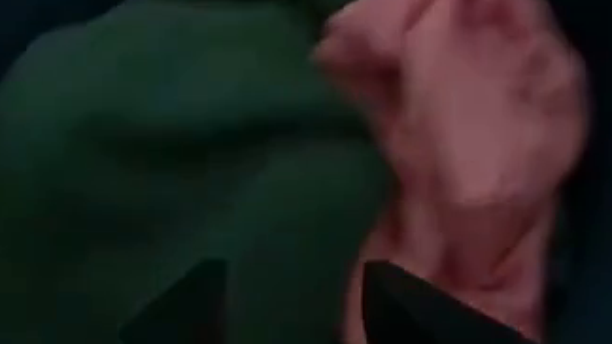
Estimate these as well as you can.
[request] Left or right: which way must the jaws travel to line up with the pink garment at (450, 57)?
[reply] Right.
[request] What is the projected distance from the fingertips to the pink garment along the approach direction, in m?
[reply] About 0.17 m.
